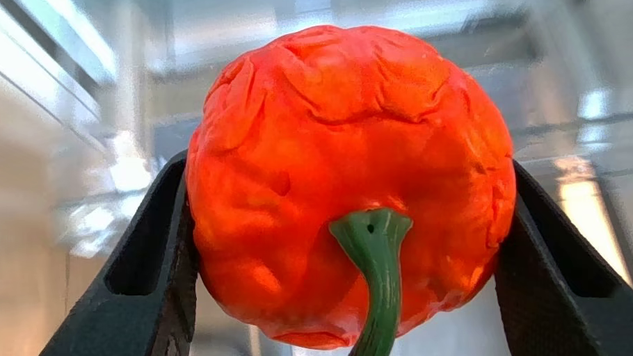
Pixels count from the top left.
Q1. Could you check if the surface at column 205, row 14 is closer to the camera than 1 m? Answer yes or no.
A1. Yes.

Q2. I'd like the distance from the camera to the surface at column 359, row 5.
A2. About 0.513 m.

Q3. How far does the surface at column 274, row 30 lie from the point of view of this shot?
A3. About 0.503 m.

